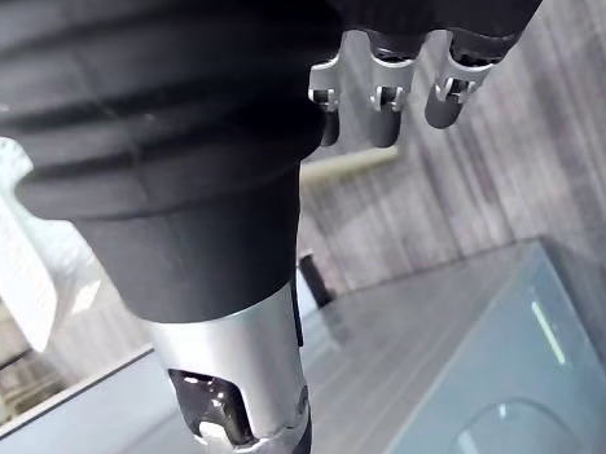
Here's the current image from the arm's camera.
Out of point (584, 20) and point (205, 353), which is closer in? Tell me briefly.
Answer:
Checking point (584, 20) against point (205, 353), the one with less depth is point (205, 353).
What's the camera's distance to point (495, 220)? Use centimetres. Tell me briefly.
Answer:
Point (495, 220) is at a depth of 61.8 centimetres.
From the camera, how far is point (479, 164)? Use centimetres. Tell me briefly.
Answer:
Looking through the camera, point (479, 164) is about 60.6 centimetres away.
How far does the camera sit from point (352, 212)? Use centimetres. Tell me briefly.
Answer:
Looking through the camera, point (352, 212) is about 81.5 centimetres away.
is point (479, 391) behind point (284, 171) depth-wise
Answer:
Yes.
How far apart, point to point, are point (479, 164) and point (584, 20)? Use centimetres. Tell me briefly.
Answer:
Point (479, 164) and point (584, 20) sit about 22.6 centimetres from each other.
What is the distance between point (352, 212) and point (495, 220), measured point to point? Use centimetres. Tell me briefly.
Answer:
The distance separating point (352, 212) and point (495, 220) is roughly 28.9 centimetres.
